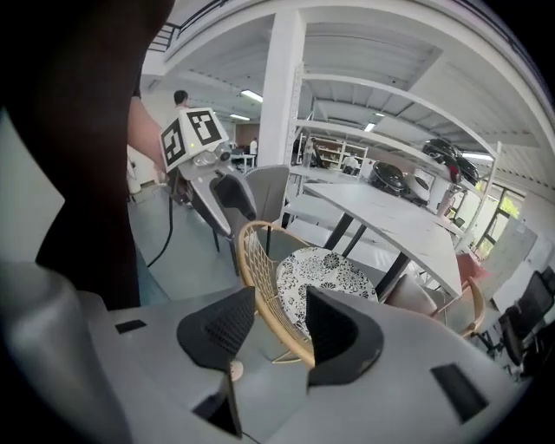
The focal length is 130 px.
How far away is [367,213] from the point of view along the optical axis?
414 millimetres

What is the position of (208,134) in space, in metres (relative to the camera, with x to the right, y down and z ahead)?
(-0.103, -0.127, 0.156)

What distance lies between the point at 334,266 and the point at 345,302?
0.56m

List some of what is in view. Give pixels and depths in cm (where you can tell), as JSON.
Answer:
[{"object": "cushion", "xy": [326, 272], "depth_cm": 54.6}, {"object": "chair", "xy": [261, 278]}]

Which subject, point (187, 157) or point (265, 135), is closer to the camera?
point (187, 157)

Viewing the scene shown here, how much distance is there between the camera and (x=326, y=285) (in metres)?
0.49

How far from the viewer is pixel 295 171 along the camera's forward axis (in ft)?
3.87

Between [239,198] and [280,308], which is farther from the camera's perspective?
[280,308]

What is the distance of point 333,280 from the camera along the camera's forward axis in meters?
0.51

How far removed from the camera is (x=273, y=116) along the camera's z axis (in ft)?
2.94

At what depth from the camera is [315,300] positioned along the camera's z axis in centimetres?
8.7

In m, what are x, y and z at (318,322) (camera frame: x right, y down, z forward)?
(0.029, 0.074, 0.080)

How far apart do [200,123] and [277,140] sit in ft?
3.29

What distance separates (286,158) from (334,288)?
1.09m

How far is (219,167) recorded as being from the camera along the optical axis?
19.7 cm

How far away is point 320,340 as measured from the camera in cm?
7.6

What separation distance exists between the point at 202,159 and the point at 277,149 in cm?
101.3

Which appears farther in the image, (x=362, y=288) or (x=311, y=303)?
(x=362, y=288)
